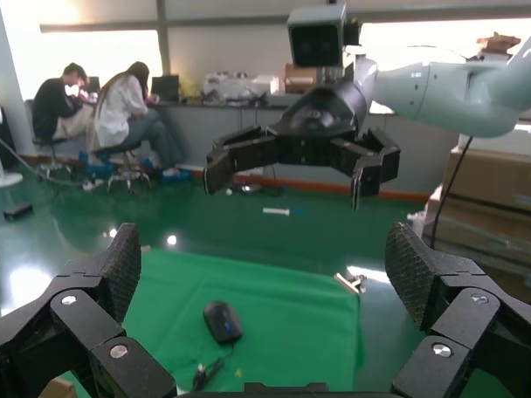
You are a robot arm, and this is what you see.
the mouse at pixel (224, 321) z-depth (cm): 71
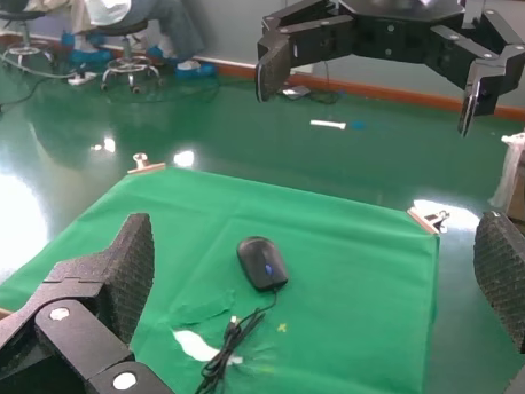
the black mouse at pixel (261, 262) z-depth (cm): 72
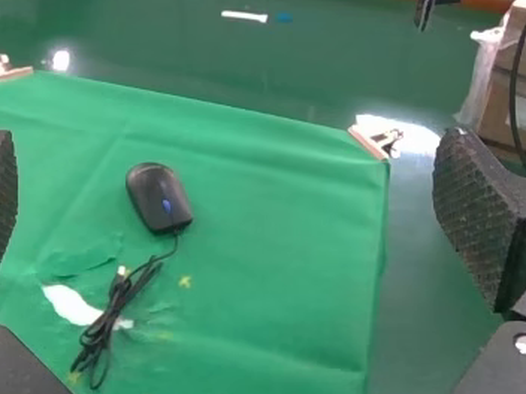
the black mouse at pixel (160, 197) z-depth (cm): 72
